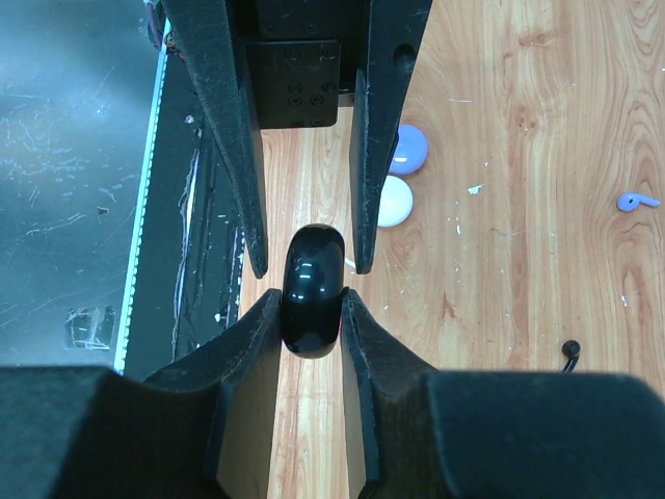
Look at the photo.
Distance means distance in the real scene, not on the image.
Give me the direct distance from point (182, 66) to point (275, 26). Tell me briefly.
Between point (182, 66) and point (275, 26), the distance is 374 mm.

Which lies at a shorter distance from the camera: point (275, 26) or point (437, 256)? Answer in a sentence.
Between point (275, 26) and point (437, 256), the one closer to the camera is point (275, 26).

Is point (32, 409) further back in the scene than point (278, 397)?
No

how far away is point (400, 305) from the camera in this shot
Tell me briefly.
Point (400, 305) has a depth from the camera of 380 mm.

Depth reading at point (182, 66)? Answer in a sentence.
From the viewpoint of this photo, point (182, 66) is 462 mm away.

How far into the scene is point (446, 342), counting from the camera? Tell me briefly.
From the lens, point (446, 342) is about 368 mm away.

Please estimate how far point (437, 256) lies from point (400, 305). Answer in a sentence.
Point (400, 305) lies at a distance from point (437, 256) of about 58 mm.

